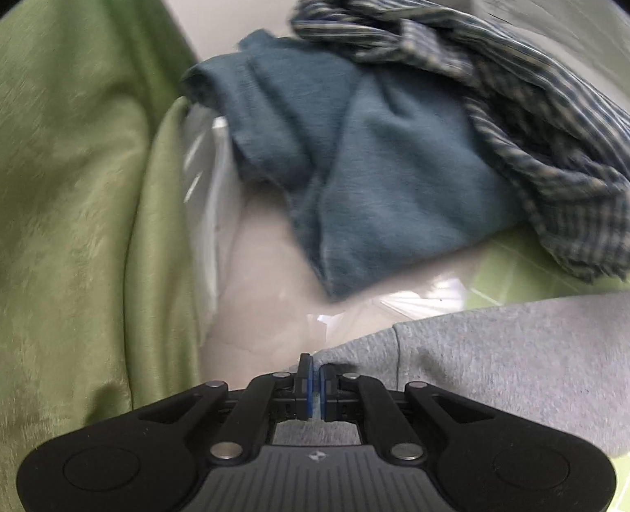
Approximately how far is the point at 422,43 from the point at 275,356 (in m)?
0.221

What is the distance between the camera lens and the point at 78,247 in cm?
18.0

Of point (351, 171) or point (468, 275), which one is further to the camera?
point (468, 275)

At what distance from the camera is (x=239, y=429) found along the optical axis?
63mm

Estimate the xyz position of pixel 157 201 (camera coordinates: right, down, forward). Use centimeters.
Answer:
(-9.6, -3.6, 16.9)

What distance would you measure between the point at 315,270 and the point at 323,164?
0.235ft

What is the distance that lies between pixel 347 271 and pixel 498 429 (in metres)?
0.127

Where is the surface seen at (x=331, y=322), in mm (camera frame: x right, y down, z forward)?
(11, 43, 195)

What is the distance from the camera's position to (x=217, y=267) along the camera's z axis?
189 millimetres

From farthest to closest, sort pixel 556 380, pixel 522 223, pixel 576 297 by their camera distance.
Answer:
1. pixel 522 223
2. pixel 576 297
3. pixel 556 380

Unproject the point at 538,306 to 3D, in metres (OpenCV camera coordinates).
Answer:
(0.154, 0.030, 0.168)

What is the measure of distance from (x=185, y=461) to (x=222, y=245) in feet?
0.526

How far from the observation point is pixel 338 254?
0.176 m

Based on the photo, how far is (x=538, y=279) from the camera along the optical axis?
18.6 cm

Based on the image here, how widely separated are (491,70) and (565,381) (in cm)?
20.7

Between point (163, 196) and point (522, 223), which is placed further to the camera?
point (522, 223)

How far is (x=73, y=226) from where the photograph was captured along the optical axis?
187mm

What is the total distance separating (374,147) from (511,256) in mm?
134

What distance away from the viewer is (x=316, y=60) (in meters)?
0.189

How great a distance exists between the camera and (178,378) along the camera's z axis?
0.153 m

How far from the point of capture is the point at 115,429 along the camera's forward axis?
0.183 feet

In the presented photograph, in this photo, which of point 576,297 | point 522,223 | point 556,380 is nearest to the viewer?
point 556,380
